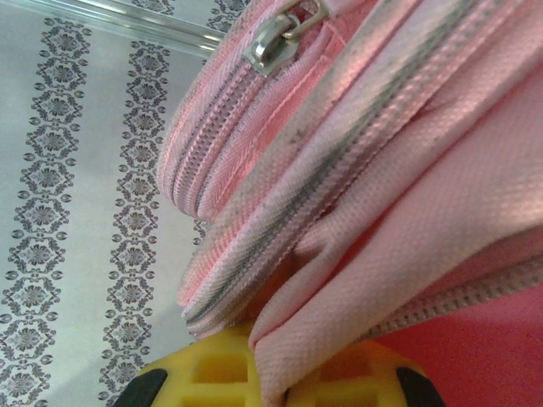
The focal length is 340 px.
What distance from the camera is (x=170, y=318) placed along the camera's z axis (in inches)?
21.85

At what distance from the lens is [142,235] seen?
1.845 ft

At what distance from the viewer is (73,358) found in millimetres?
487

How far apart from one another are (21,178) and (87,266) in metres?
0.17

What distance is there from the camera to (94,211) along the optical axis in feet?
1.76

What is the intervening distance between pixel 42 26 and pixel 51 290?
43.4 centimetres

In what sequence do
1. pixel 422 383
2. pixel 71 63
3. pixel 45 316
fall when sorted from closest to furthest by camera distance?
1. pixel 422 383
2. pixel 45 316
3. pixel 71 63

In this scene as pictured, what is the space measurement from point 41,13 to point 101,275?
45.0cm

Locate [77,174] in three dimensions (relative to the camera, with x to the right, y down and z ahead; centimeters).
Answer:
(-31.4, -5.3, 53.7)

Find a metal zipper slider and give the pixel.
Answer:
[271, 47]

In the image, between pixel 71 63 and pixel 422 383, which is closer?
pixel 422 383

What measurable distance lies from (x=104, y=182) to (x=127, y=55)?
9.58 inches

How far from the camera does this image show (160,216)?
1.903 feet

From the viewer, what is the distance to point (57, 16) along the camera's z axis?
56.5 centimetres

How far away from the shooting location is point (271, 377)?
6.0cm

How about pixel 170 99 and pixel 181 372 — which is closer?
pixel 181 372

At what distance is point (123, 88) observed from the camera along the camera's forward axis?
0.59 meters

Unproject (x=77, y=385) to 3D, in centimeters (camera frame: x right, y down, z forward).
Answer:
(-28.4, 26.1, 48.3)
